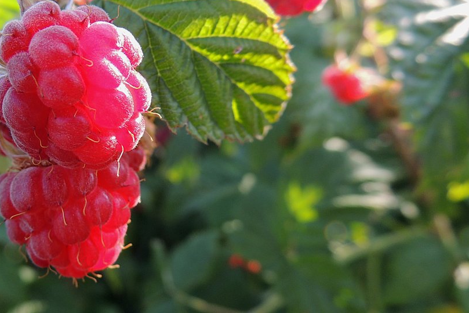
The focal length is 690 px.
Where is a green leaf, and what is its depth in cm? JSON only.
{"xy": [202, 45], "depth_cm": 10.8}
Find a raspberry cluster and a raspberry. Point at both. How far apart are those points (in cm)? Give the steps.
Raspberry cluster: pixel (63, 131), depth ≈ 8.7 cm
Raspberry: pixel (71, 86), depth ≈ 8.8 cm
Gap across the image ≈ 0.6 cm
Depth gap = 8.8 - 8.7 = 0.1 cm
Distance = sqrt(gap across the image^2 + depth gap^2) = sqrt(0.6^2 + 0.1^2) = 0.6 cm
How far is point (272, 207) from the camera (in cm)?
19.5
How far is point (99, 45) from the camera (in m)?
0.090
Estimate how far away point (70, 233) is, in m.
0.095
